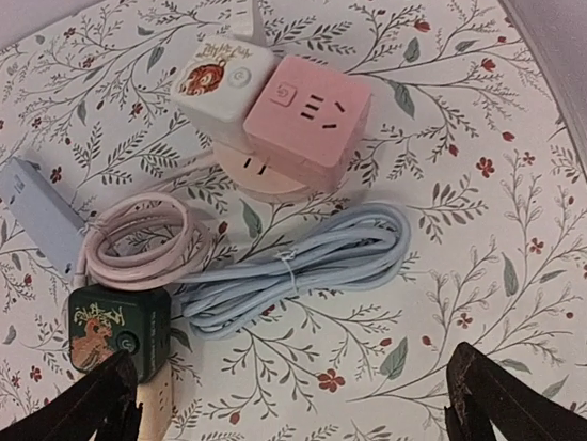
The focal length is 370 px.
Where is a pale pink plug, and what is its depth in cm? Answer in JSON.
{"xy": [305, 122], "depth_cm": 20.4}
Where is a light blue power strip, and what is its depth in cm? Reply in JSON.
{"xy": [41, 210], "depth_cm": 27.5}
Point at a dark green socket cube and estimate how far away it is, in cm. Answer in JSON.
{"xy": [111, 320], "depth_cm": 19.2}
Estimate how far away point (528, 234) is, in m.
0.25
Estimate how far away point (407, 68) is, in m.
0.30
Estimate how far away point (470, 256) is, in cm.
25.4
